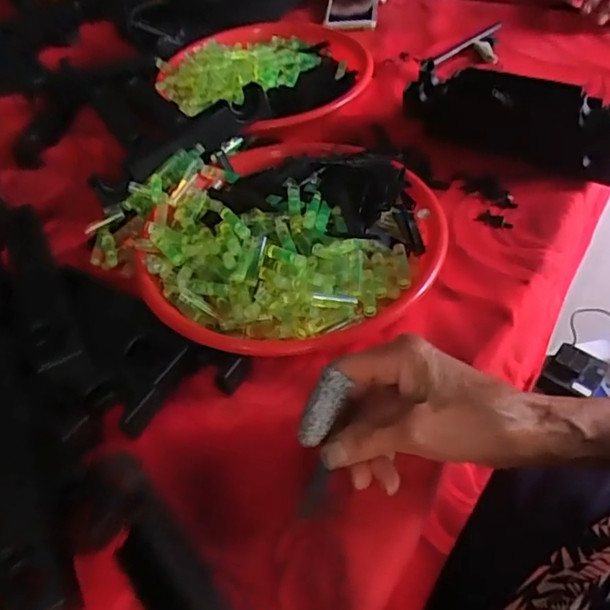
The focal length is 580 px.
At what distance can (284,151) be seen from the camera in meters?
0.555

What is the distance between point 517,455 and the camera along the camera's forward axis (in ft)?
0.985

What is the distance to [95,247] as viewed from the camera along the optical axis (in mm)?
521

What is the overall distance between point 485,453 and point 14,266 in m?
0.379

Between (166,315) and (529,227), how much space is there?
1.035 feet

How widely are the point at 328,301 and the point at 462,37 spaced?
0.497 m

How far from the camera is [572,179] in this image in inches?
20.84

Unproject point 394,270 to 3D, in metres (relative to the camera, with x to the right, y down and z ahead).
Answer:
(0.071, -0.027, 0.456)

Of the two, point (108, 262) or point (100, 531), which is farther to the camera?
point (108, 262)

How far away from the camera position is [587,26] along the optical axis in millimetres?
746

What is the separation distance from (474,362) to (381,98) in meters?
0.351

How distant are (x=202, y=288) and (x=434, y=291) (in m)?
0.184

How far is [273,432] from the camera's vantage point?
387mm

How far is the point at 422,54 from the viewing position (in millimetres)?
754

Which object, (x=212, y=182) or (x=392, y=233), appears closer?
(x=392, y=233)

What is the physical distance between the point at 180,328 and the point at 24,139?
0.375m

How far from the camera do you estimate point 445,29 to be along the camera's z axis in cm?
73.9

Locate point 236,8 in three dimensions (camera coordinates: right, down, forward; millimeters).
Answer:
(-95, -412, 801)

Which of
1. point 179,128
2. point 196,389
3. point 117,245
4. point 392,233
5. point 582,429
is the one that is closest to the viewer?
point 582,429

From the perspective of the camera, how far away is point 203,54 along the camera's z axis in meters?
0.709

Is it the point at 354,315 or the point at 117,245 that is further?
the point at 117,245

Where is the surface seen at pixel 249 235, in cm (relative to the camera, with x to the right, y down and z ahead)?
(-4.4, -5.5, 45.9)

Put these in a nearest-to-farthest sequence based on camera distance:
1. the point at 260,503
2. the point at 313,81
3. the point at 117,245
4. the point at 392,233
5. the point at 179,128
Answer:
the point at 260,503, the point at 392,233, the point at 117,245, the point at 179,128, the point at 313,81
